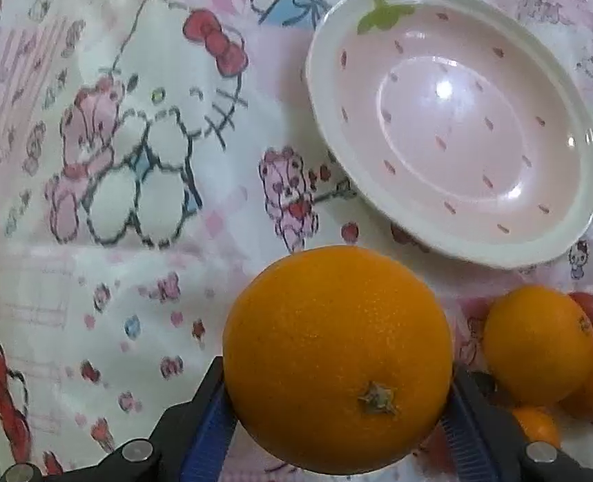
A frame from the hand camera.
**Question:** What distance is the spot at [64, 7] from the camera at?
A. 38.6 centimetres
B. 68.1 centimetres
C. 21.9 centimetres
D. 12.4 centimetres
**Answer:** C.

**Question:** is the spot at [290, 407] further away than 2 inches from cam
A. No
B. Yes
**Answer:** B.

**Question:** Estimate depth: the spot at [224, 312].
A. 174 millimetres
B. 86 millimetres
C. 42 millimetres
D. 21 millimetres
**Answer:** A.

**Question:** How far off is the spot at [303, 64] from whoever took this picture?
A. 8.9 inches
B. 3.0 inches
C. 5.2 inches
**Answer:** A.

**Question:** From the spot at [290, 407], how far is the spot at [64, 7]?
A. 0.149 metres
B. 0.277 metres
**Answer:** B.

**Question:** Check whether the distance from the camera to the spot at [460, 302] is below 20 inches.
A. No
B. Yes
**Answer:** B.

